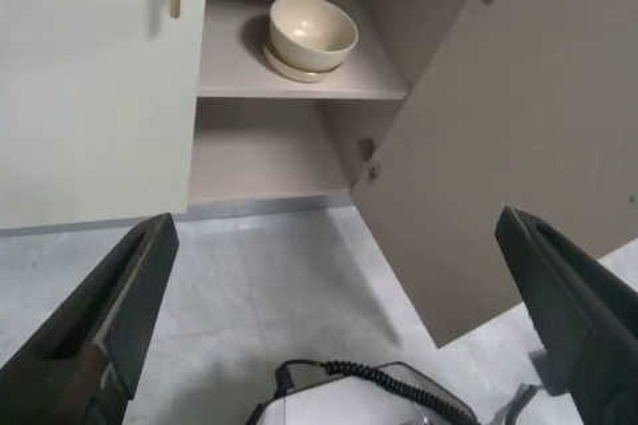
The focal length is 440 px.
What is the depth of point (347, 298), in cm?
102.0
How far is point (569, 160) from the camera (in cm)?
56.3
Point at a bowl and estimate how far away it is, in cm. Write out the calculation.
Location: (313, 28)
Endpoints: (270, 35), (358, 35)
Apparent size = 358 - 270 = 88 px
Physical size ≈ 14.4 cm
Distance from the camera = focal length × physical size / apparent size = 440 × 14.4 / 88 = 72.0 cm
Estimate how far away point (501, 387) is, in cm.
106.4
